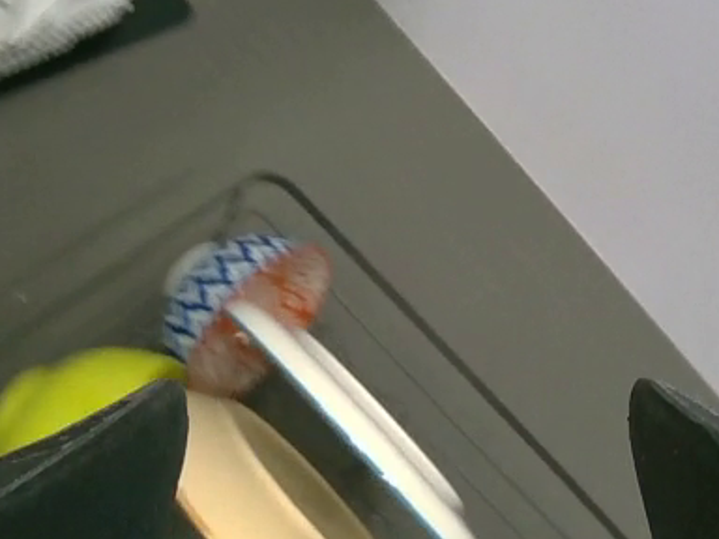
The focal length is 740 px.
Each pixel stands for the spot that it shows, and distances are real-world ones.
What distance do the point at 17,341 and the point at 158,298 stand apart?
91mm

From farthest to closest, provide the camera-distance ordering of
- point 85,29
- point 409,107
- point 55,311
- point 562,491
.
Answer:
point 409,107
point 562,491
point 85,29
point 55,311

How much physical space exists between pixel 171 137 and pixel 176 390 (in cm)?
45.7

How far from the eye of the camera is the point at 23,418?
0.34 m

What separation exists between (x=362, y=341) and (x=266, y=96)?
227mm

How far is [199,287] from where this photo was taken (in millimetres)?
405

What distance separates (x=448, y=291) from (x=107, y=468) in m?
0.55

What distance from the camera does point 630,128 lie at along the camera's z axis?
683mm

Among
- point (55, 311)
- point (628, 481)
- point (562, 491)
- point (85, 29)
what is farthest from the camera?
point (628, 481)

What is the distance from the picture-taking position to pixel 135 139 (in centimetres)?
55.7

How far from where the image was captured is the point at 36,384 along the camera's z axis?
0.35m

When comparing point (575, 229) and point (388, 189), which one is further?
point (575, 229)

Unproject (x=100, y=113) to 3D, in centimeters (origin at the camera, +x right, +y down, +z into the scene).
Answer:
(-18.7, -11.3, 55.3)

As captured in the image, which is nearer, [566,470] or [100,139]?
[100,139]

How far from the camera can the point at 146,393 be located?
13.3 centimetres

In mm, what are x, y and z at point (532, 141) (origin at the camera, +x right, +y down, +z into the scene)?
(180, -133, 754)

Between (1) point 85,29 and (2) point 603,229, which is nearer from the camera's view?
(1) point 85,29

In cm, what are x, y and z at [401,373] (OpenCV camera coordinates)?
(3.4, 8.3, 58.3)

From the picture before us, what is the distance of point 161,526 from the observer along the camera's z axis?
13.5 centimetres

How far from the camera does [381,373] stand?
572mm

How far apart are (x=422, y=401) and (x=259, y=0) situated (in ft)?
1.28

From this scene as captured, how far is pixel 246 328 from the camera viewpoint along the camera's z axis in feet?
1.17

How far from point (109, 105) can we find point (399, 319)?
0.896 feet
